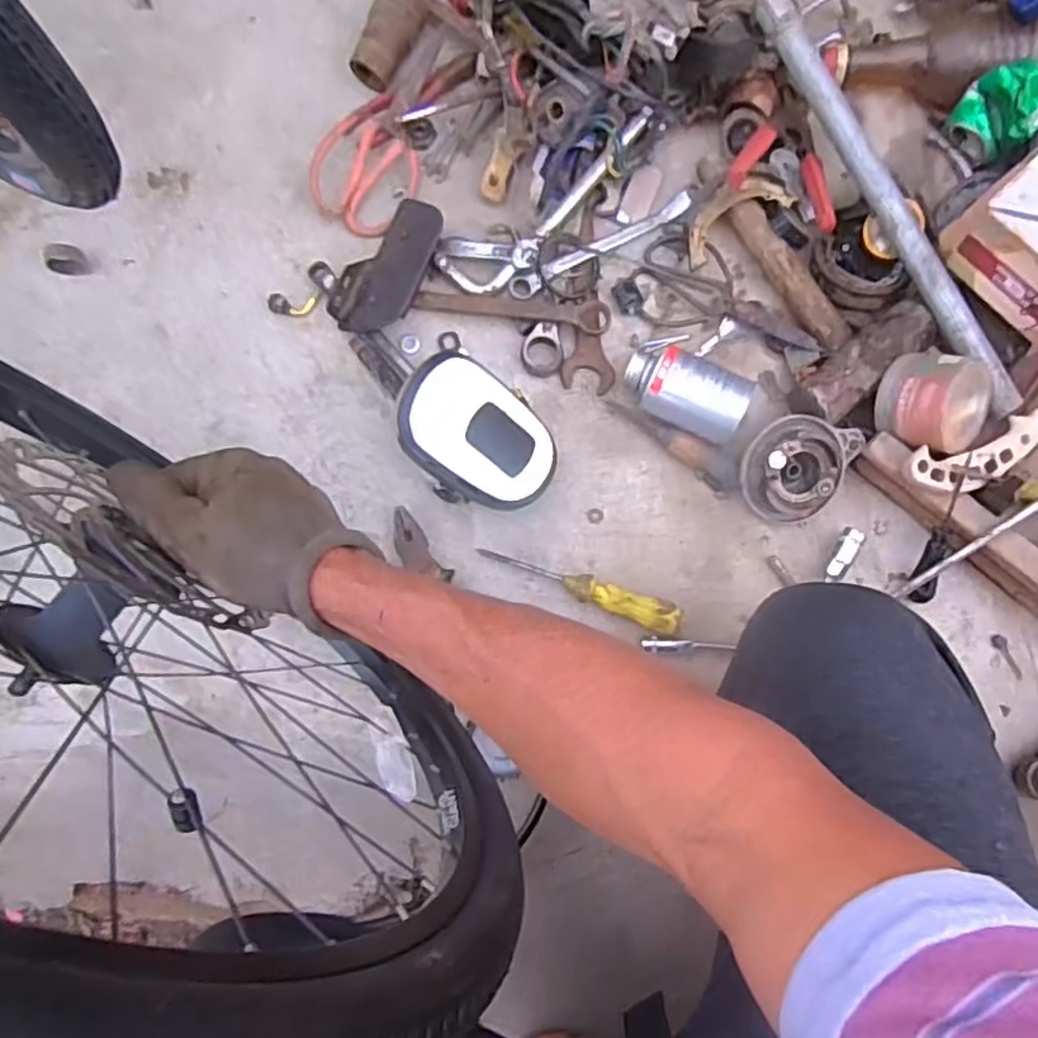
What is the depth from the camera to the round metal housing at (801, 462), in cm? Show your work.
Edges: (822, 418), (763, 520)
Actual span across the line of sight ~ 11.1 cm
Span in the image = sqrt((822 - 763)**2 + (520 - 418)**2) = 118 px
Focal length ~ 720 px
Distance from the camera = focal length * actual span / span in the image = 720 * 11.1 / 118 = 67.7 cm
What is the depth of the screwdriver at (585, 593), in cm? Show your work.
Edges: (478, 551), (682, 623)
Actual span across the line of sight ~ 20.6 cm
Span in the image = sqrt((682 - 478)**2 + (623 - 551)**2) = 216 px
Distance from the camera = focal length * actual span / span in the image = 720 * 20.6 / 216 = 68.7 cm
